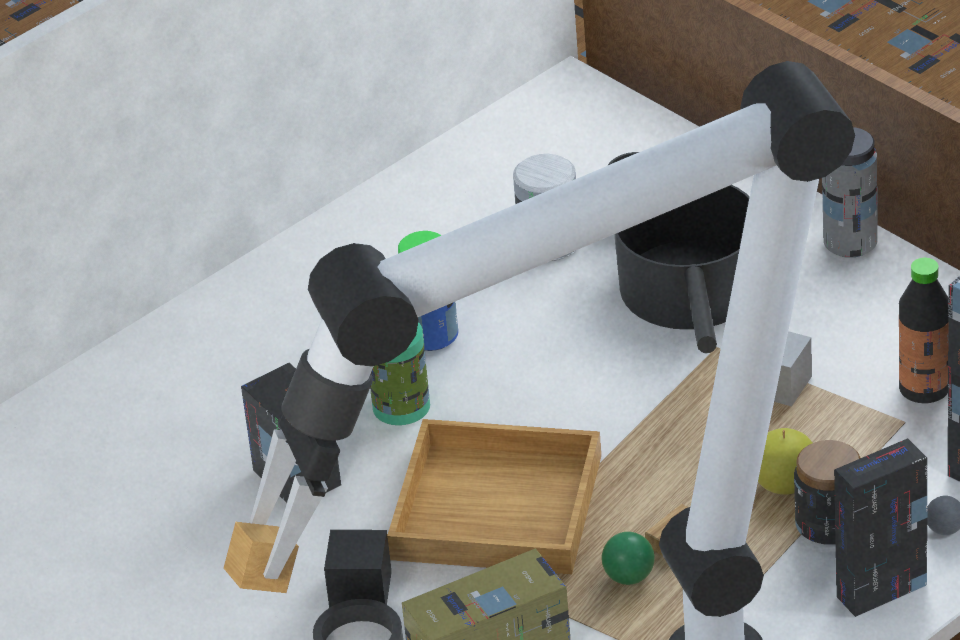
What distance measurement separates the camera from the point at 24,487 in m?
4.310

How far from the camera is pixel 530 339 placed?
444.7 centimetres

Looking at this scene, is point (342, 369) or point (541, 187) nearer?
point (342, 369)

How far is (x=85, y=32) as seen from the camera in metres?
4.261

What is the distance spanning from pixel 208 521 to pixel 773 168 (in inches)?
36.93

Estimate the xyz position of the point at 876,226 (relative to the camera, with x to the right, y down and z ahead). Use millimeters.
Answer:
(466, -110, 4511)

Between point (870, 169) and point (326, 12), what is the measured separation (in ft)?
2.181

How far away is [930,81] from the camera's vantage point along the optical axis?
6.114m

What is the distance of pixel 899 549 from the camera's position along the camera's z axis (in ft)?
13.210

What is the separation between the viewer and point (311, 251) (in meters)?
4.605

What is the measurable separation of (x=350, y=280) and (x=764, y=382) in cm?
46.3

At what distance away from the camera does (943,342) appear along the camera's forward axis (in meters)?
4.263

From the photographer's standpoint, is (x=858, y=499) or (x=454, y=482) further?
(x=454, y=482)

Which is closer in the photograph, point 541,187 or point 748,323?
point 748,323

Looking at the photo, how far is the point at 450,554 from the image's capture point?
414.8 cm

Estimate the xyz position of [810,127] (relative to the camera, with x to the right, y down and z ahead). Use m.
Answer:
(0.305, -0.178, 3.549)

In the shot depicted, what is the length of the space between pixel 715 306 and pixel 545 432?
0.292 metres
